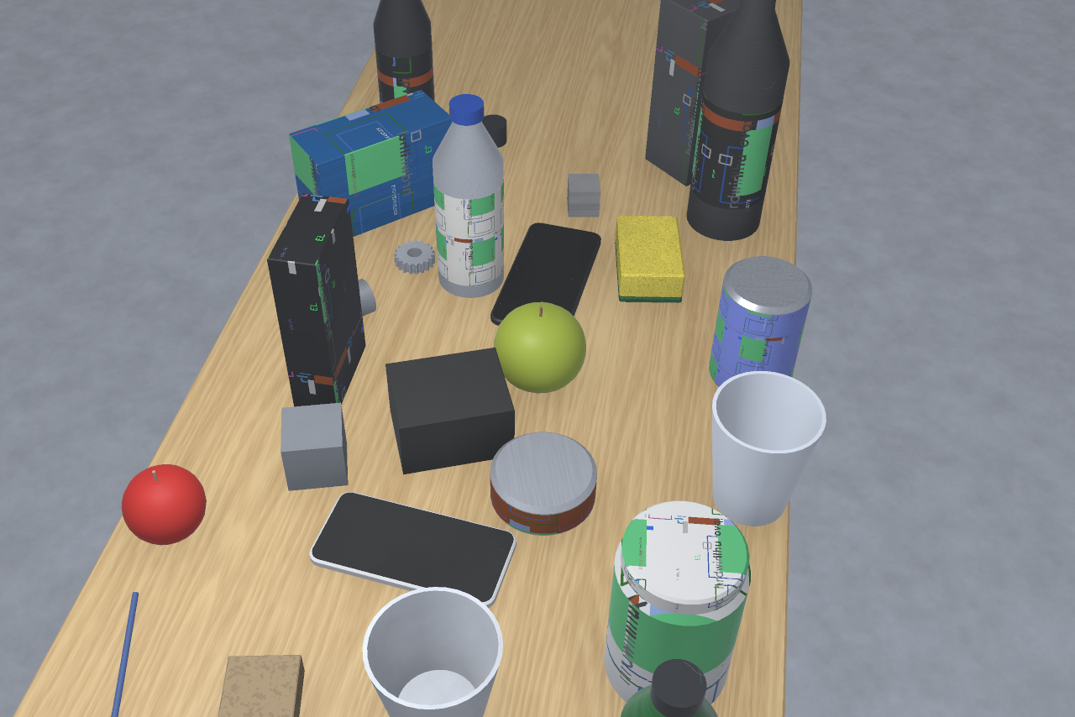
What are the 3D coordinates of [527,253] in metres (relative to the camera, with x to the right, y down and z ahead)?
(-0.010, -0.104, 1.161)

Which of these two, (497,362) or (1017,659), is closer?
(497,362)

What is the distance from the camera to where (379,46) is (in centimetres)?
122.1

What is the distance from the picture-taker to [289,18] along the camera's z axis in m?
2.968

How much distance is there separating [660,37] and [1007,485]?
3.619 ft

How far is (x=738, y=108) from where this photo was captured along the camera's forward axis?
1086 millimetres

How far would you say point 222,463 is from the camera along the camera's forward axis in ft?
3.183

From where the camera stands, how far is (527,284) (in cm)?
112.7

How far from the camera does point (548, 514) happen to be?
0.899 metres

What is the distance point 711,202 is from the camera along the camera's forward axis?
1167 mm

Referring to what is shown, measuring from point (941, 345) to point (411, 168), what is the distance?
1311 mm

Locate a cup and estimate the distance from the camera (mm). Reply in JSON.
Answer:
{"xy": [433, 654], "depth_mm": 822}

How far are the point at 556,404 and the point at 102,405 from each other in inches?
48.73

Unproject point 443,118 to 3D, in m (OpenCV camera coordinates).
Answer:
(-0.093, -0.238, 1.165)

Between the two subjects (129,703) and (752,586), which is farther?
(752,586)

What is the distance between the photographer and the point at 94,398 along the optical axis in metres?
2.012

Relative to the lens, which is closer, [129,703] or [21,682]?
[129,703]

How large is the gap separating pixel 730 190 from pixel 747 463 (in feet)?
1.220
